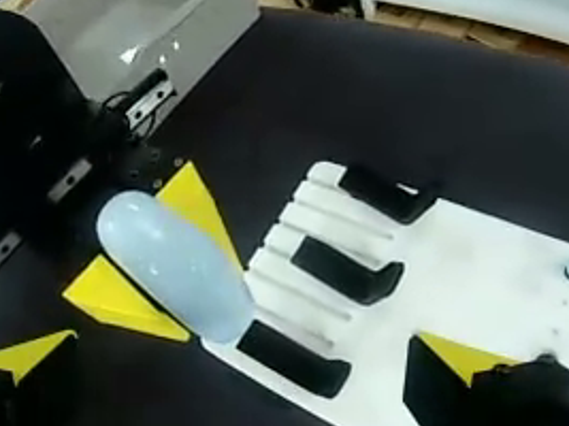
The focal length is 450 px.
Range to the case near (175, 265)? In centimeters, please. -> 11.5 centimeters
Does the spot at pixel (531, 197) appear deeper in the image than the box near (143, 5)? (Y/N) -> N
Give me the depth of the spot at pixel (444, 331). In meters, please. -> 0.244 meters
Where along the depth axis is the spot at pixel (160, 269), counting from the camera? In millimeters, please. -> 115 millimeters
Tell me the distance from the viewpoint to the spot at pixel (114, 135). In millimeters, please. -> 186 millimeters
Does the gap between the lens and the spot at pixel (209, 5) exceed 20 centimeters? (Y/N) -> Y
